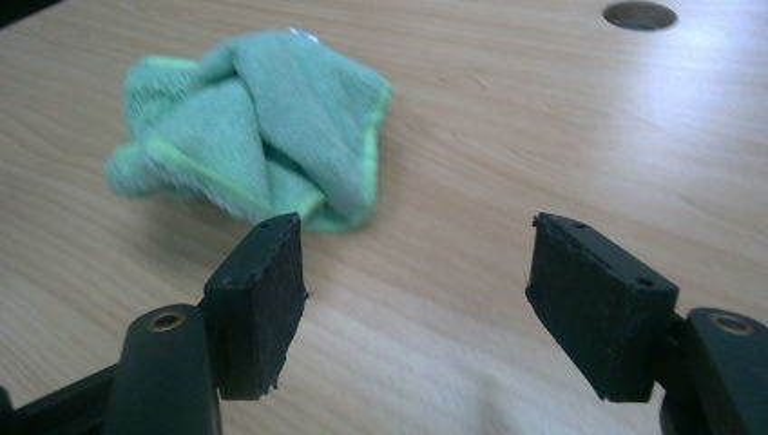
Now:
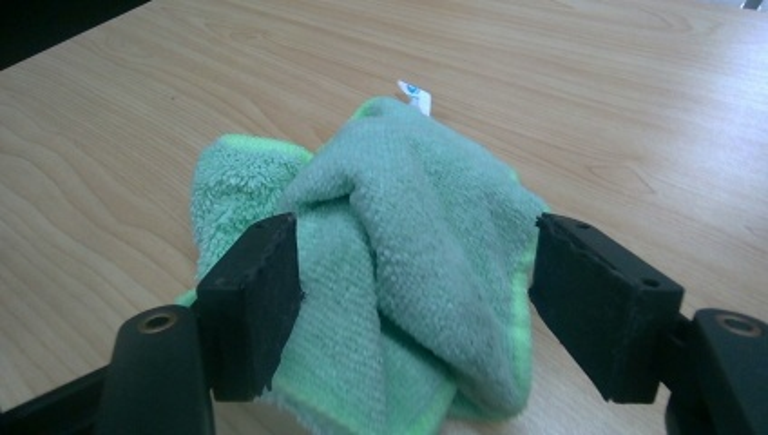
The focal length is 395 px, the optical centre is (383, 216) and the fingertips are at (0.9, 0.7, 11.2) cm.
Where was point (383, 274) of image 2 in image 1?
[259, 109]
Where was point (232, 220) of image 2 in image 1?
[157, 115]
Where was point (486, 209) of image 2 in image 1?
[338, 80]
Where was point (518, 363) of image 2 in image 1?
[366, 179]
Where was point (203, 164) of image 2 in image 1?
[133, 77]
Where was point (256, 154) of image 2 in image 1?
[174, 69]
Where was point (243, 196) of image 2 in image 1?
[166, 100]
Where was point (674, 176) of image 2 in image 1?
[502, 78]
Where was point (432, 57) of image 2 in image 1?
[328, 16]
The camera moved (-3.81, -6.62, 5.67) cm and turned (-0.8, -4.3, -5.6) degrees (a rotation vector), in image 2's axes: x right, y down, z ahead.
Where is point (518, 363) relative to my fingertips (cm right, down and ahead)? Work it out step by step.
Match in image 1: (366, 179)
Lens distortion: small
With the camera's turn undone = (366, 179) rotated by (0.8, 4.3, 5.6) degrees = (400, 173)
Disparity in y = 173 - 363 = -190 px
Pixels from centre = 173 - 216 = -43 px
Depth = (focal length * move down - pixels from centre * move ahead) / disparity = (395 * (-6.62) - (-43) * 5.67) / (-190) = (-2614.9 - (-243.81)) / (-190) = -2371.09 / (-190) = 12.5 cm
Right of the camera = (x - centre x) * depth / focal length = (518 - 383) * 12.5 / 395 = 4.3 cm
Down from the camera = (y - centre y) * depth / focal length = (363 - 216) * 12.5 / 395 = 4.7 cm
Offset = (right, down, depth) - fingertips = (4.3, 4.7, 12.5) - (0.9, 0.7, 11.2) = (3.4, 4.0, 1.3) cm
Would closing now pinch that exact spot? no
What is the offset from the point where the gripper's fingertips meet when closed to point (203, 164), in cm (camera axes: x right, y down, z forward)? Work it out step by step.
Match in image 1: (133, 77)
Lens distortion: small
With the camera's turn undone = (133, 77) rotated by (0.8, 4.3, 5.6) degrees = (186, 55)
Disparity in y = 55 - 164 = -109 px
Pixels from centre = 55 - 216 = -161 px
Depth = (focal length * move down - pixels from centre * move ahead) / disparity = (395 * (-6.62) - (-161) * 5.67) / (-109) = (-2614.9 - (-912.87)) / (-109) = -1702.03 / (-109) = 15.6 cm
Right of the camera = (x - centre x) * depth / focal length = (203 - 383) * 15.6 / 395 = -7.1 cm
Down from the camera = (y - centre y) * depth / focal length = (164 - 216) * 15.6 / 395 = -2.1 cm
Offset = (right, down, depth) - fingertips = (-7.1, -2.1, 15.6) - (0.9, 0.7, 11.2) = (-8.0, -2.8, 4.4) cm
Would closing now pinch that exact spot? no
